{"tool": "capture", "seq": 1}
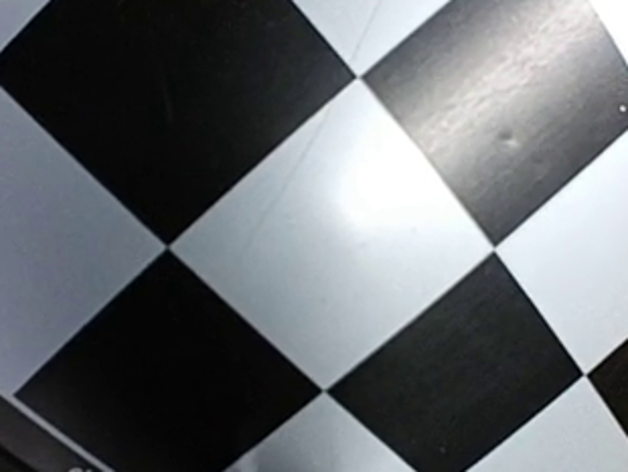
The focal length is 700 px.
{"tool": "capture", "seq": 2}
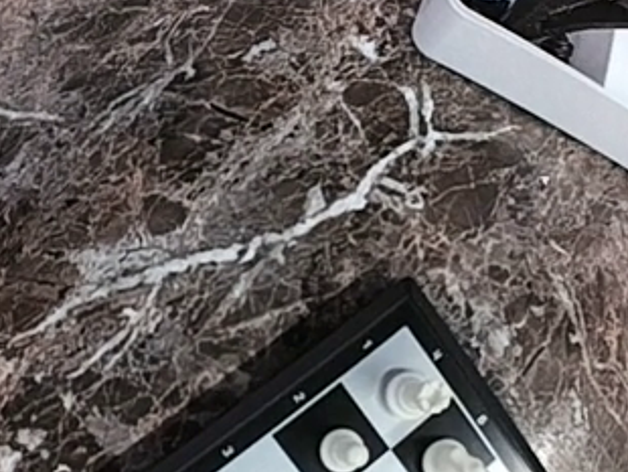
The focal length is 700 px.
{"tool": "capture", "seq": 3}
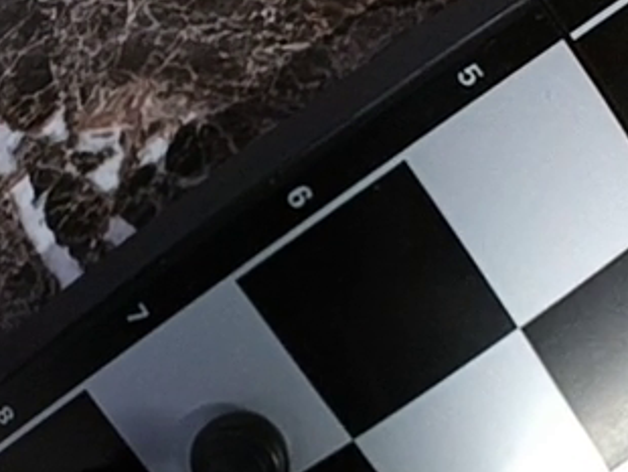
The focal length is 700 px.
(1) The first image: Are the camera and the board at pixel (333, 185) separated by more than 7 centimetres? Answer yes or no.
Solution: Yes.
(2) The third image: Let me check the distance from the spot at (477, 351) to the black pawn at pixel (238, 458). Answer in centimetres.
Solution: 4.0 centimetres.
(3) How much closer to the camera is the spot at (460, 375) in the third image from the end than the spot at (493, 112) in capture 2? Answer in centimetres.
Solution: 20.3 centimetres.
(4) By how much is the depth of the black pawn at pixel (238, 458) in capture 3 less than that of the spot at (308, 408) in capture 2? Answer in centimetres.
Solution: 14.1 centimetres.
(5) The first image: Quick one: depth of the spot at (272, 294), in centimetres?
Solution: 9.1 centimetres.
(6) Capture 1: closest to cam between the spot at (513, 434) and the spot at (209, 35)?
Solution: The spot at (209, 35).
